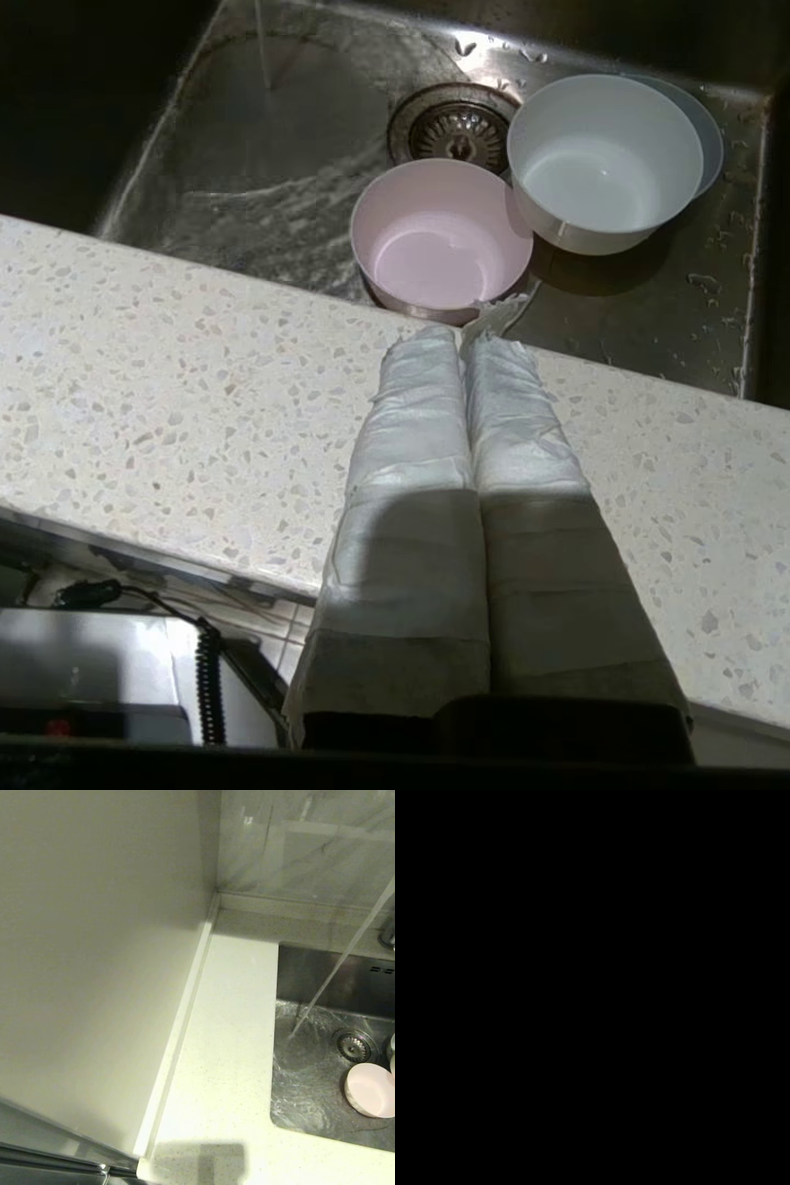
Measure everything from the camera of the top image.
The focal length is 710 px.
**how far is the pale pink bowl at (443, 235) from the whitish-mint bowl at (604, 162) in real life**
Approx. 132 millimetres

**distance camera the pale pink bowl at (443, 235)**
Approx. 538 millimetres

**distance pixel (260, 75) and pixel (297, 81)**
Approx. 33 millimetres

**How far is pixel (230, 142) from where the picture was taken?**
Approx. 573 millimetres

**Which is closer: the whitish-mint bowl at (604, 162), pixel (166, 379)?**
Pixel (166, 379)

